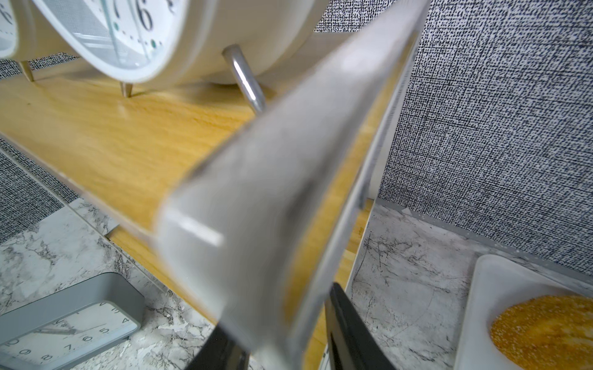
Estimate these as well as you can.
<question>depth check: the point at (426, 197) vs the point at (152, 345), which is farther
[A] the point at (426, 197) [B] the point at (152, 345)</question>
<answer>[A] the point at (426, 197)</answer>
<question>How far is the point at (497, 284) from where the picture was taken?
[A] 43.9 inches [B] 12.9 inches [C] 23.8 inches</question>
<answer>[B] 12.9 inches</answer>
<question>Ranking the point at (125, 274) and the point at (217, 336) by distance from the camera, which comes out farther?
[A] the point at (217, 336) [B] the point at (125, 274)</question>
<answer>[B] the point at (125, 274)</answer>
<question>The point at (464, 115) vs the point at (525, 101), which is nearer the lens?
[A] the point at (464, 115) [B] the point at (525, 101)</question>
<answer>[B] the point at (525, 101)</answer>
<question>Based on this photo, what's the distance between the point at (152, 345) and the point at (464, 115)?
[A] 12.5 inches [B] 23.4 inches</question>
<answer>[B] 23.4 inches</answer>
